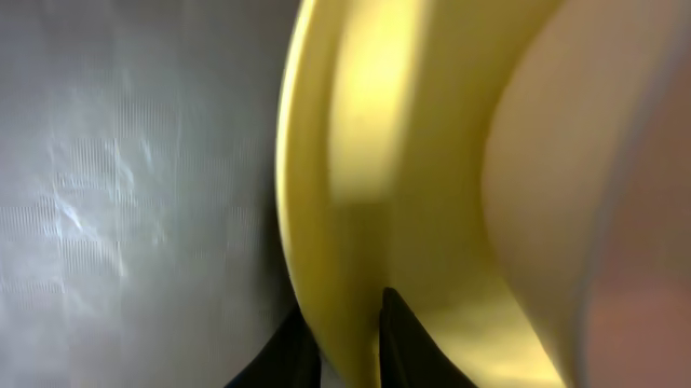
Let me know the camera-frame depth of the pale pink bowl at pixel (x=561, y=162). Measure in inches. About 3.5 inches.
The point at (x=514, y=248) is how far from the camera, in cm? About 9.5 centimeters.
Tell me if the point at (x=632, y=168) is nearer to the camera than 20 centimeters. Yep.
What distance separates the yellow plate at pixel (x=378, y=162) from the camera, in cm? About 8.3 centimeters.
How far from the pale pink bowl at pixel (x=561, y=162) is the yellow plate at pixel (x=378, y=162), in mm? About 48 millimeters.
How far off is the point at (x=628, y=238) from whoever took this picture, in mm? About 95 millimeters.
